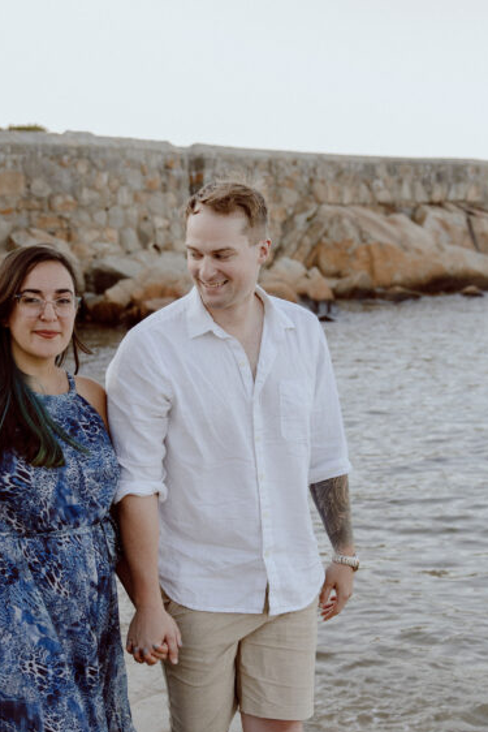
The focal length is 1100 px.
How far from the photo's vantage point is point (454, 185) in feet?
92.8

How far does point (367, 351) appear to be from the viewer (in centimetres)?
1657

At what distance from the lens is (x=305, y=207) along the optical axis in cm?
2440

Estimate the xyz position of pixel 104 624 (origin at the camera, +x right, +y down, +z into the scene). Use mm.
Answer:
(-342, 635, 2665)

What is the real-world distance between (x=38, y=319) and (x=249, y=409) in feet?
1.84

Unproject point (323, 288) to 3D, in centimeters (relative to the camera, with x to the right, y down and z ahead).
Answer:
(160, -155, 2240)

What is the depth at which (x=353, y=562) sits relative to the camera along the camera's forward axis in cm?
300

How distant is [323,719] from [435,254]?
878 inches

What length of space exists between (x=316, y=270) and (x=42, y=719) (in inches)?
838

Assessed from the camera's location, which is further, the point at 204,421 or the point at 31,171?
the point at 31,171

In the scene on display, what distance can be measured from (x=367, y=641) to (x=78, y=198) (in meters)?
14.3

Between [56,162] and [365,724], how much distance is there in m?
15.2

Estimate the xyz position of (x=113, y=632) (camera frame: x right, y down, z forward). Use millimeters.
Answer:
(-327, 669, 2725)

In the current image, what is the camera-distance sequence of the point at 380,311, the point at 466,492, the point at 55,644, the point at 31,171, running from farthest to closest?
1. the point at 380,311
2. the point at 31,171
3. the point at 466,492
4. the point at 55,644

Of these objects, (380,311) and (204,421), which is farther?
(380,311)

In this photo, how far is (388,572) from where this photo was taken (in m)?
6.28

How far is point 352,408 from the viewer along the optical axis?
12.1 meters

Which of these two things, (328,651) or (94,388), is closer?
(94,388)

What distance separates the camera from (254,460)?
2.71 meters

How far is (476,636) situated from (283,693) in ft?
9.03

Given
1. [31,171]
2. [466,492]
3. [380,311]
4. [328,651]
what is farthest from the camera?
[380,311]

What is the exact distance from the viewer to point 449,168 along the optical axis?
2815 cm

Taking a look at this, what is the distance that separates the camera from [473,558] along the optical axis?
657 centimetres
